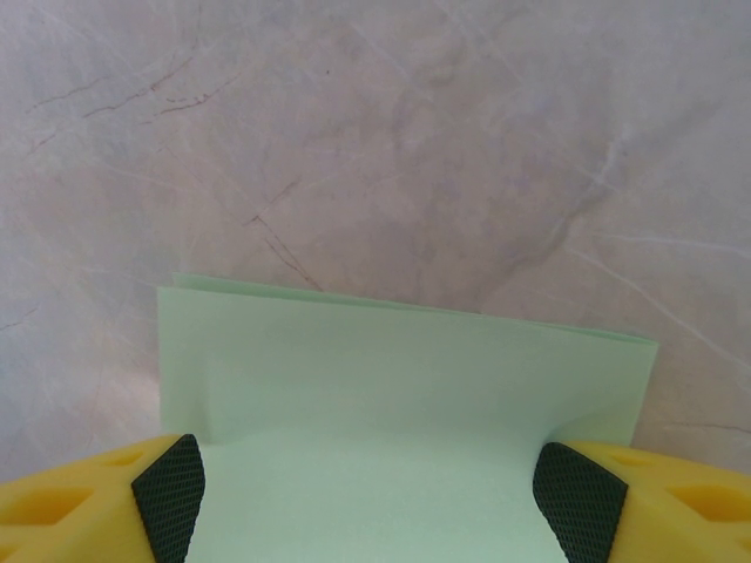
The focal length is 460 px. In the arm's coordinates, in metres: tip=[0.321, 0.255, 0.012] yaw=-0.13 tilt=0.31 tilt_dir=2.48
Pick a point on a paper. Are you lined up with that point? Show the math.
Paper: pixel (369, 431)
Going straight down, the gripper lands at: (384, 439)
Offset right in the image: about -0.003 m
Offset up in the image: about 0.002 m
Image right, in the arm's axes = (cos(yaw), sin(yaw)) = (cos(-0.13), sin(-0.13)) = (0.992, -0.130)
Image up, in the arm's axes = (-sin(yaw), cos(yaw)) = (0.130, 0.992)
Move = offset right * image right + offset up * image up = -0.003 * (0.992, -0.130) + 0.002 * (0.130, 0.992) = (-0.003, 0.002) m
New position = tip + move = (0.321, 0.255) + (-0.003, 0.002) = (0.318, 0.257) m
Length of the move = sqrt((-0.003)^2 + 0.002^2) = 0.004 m
Lined up (within 0.02 m)? 0.004 < 0.02, so yes
